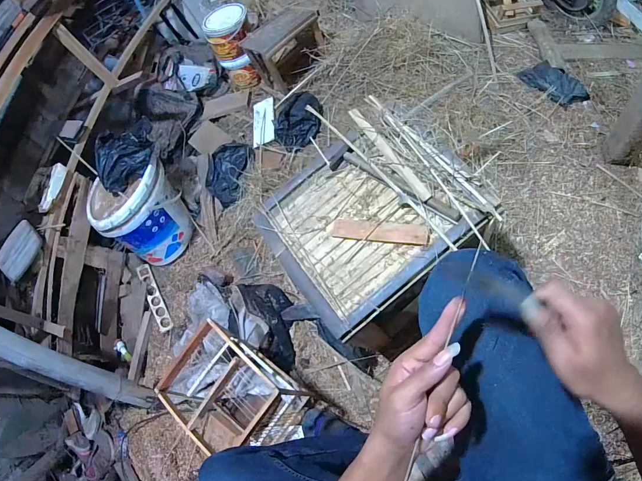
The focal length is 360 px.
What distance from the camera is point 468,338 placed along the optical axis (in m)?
0.347

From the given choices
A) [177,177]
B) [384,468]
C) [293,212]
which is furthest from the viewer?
[177,177]

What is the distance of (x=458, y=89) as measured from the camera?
1118 mm

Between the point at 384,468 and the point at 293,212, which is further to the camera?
the point at 293,212

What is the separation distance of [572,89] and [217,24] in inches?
52.24

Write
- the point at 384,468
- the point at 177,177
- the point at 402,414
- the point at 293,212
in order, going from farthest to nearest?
the point at 177,177 > the point at 293,212 > the point at 384,468 > the point at 402,414

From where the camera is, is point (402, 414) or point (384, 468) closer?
point (402, 414)

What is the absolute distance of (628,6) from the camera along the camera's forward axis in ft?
3.119

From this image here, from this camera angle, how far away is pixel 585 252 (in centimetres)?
79.3

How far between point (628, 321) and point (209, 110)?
172.0cm

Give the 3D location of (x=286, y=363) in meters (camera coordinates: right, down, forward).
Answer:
(-0.108, 0.337, 0.972)

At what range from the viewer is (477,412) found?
1.143ft

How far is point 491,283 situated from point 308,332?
710 mm

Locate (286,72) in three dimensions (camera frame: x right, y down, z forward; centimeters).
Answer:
(-17.3, -67.4, 135.0)

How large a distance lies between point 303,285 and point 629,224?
0.903m

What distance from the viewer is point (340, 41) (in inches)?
50.08

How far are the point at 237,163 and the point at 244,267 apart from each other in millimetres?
404

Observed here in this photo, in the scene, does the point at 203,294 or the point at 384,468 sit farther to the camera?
the point at 203,294

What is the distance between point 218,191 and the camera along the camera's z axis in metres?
1.271

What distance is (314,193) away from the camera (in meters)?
0.750

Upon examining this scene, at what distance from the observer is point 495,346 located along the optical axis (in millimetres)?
331

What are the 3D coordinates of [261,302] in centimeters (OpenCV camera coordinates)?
(-18.0, 18.0, 105.6)

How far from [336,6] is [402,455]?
167.4cm
